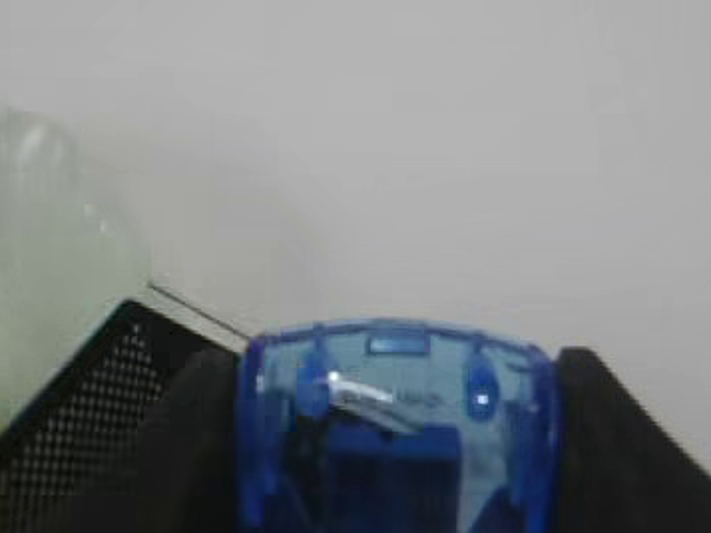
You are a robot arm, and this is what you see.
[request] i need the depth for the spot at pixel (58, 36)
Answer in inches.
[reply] 17.7 inches
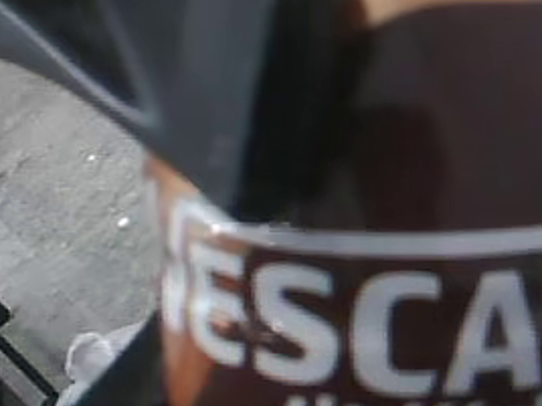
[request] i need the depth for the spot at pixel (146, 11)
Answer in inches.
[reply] 3.6 inches
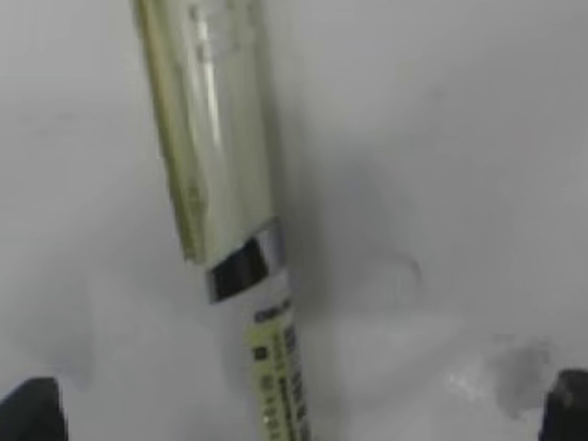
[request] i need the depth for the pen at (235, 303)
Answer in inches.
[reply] 4.9 inches
